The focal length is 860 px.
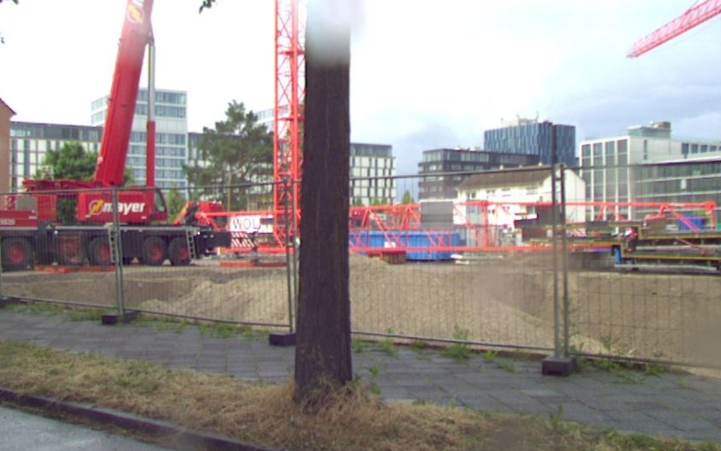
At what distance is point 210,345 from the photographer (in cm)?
1048

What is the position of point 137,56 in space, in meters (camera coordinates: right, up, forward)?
(-10.78, 7.95, 40.48)

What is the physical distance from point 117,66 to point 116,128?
2.90m

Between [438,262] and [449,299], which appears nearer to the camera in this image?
[438,262]

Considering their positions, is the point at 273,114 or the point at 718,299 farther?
the point at 273,114

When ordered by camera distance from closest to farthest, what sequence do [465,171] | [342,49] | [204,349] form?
[342,49] → [465,171] → [204,349]

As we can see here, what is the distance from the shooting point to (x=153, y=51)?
4102cm

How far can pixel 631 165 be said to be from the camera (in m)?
8.24

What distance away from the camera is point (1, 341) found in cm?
1056

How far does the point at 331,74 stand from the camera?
6.04m

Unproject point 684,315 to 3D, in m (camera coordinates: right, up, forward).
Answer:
(10.92, -2.96, 30.53)

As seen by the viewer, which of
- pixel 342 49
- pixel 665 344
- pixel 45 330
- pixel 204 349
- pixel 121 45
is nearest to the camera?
pixel 342 49

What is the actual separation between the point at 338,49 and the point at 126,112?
3614 cm

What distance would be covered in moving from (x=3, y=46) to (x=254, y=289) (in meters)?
17.1

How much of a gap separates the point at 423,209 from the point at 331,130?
3.61 meters

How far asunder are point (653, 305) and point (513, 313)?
6.41 meters

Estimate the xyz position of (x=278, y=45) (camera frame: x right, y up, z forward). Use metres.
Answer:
(-5.73, 12.11, 58.78)

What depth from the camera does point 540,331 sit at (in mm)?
27787

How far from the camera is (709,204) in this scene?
3602 cm

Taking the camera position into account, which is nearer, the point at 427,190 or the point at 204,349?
the point at 427,190

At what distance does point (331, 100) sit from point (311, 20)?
22.9 inches

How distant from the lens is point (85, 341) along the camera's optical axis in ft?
35.0

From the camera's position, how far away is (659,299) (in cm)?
3158
